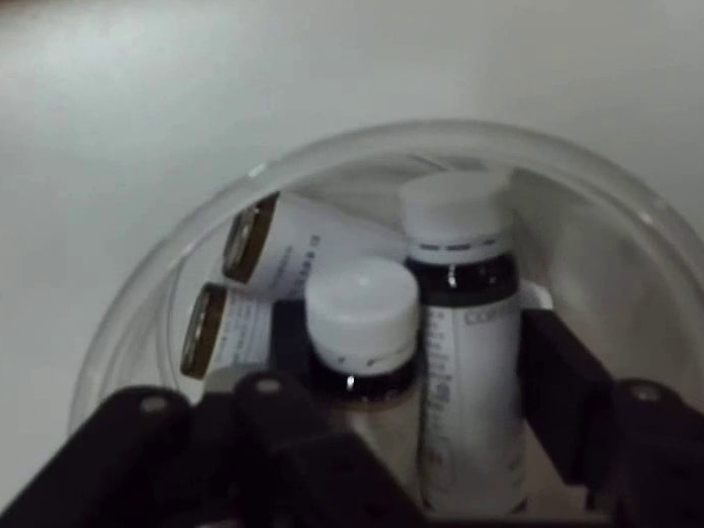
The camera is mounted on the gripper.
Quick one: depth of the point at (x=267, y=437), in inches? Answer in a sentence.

Looking through the camera, the point at (x=267, y=437) is about 4.2 in away.

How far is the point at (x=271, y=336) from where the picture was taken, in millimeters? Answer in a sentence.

Along the camera's viewing axis, the point at (x=271, y=336) is 148 mm out.

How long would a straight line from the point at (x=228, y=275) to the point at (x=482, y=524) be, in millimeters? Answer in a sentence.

A straight line from the point at (x=228, y=275) to the point at (x=482, y=524) would be 85 mm long.

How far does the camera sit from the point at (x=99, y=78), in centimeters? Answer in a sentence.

In camera coordinates, the point at (x=99, y=78) has a depth of 18.9 cm.

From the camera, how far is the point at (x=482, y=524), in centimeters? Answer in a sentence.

The depth of the point at (x=482, y=524) is 9.7 cm.

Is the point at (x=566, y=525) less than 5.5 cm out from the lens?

no

